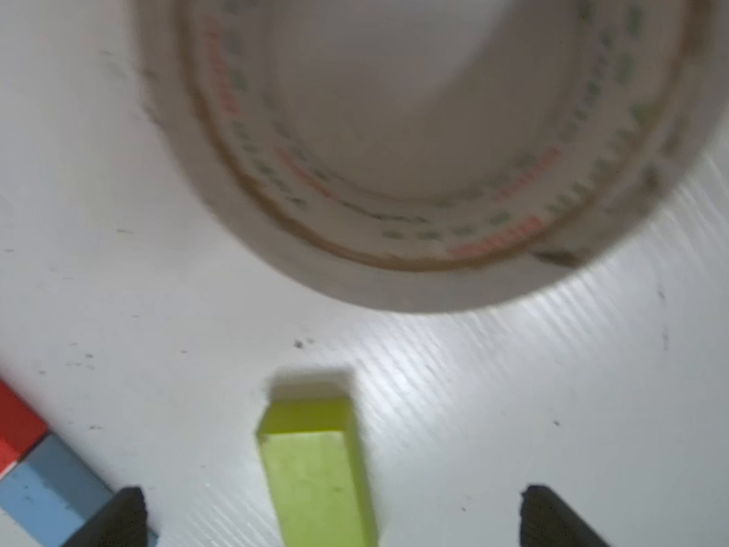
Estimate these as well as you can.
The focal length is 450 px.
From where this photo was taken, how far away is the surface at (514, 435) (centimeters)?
15.4 cm
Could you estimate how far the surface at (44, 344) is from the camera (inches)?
6.2 in
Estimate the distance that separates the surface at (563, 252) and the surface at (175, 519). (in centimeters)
17.4 cm
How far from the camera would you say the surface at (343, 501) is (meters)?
0.147 m
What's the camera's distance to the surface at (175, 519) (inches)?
7.0 in
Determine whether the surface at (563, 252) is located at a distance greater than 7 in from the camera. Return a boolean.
false
